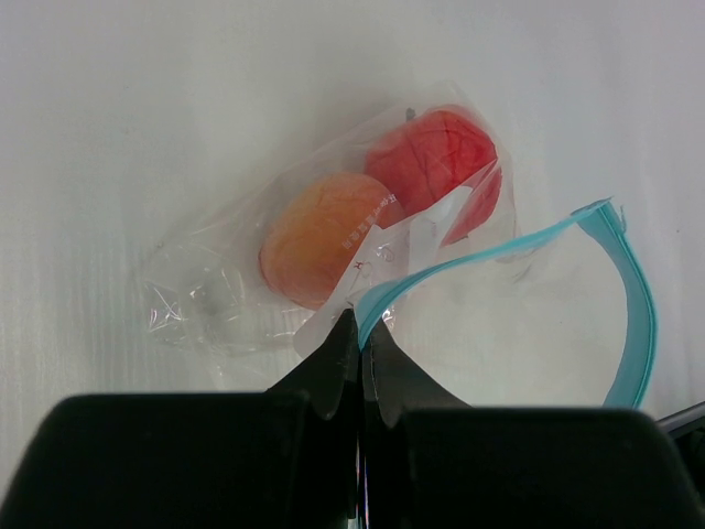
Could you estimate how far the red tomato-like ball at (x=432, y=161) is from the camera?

~20.1 cm

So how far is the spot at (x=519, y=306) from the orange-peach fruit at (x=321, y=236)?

~17.9 cm

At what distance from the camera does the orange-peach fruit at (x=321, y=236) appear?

~18.2 cm

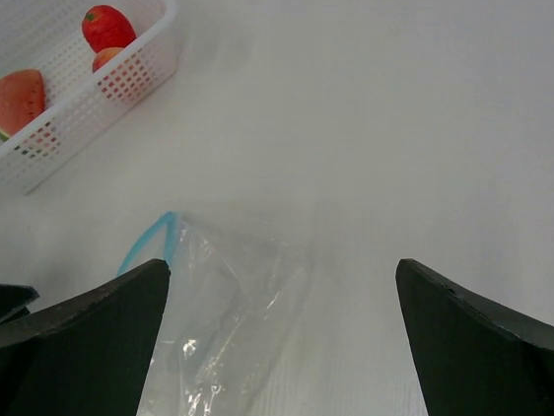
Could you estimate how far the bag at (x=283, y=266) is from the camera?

~42.1 cm

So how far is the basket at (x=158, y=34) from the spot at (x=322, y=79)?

~20.8 cm

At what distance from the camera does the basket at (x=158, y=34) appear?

~45.4 cm

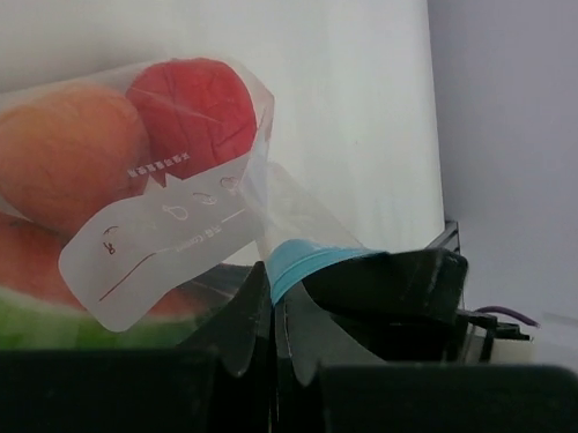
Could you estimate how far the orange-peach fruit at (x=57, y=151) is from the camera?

~19.4 cm

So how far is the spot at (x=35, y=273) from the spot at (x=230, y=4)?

~22.9 cm

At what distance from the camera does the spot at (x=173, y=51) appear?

~27.9 cm

